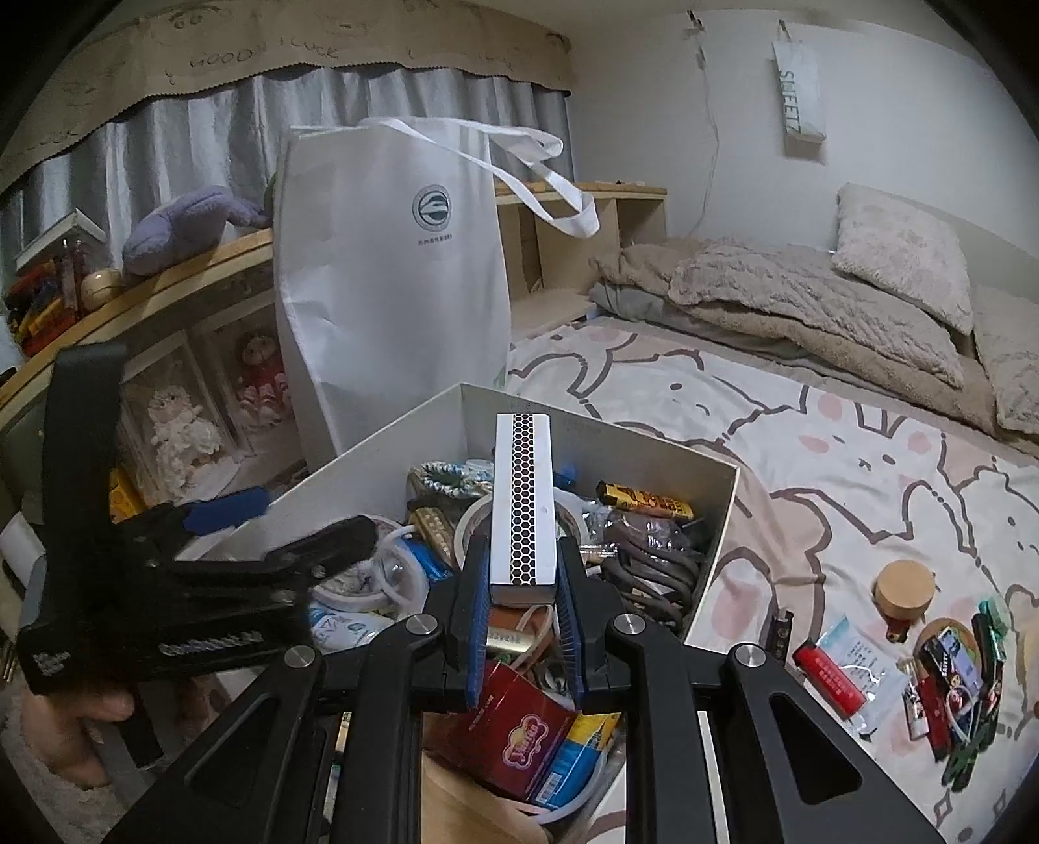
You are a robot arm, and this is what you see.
(1) If the camera fired its flash, would the long white matchbox catch less of that light than the red lighter?
Solution: no
(2) To drag the red lighter toward the middle of the image, which side of it do you hold, left or right?
Solution: left
(3) If the red lighter were pushed straight away from the long white matchbox, which way would it move from the camera's view, left or right?
Solution: right
(4) Is it true that the red lighter is closer to the camera than the long white matchbox?
Solution: no
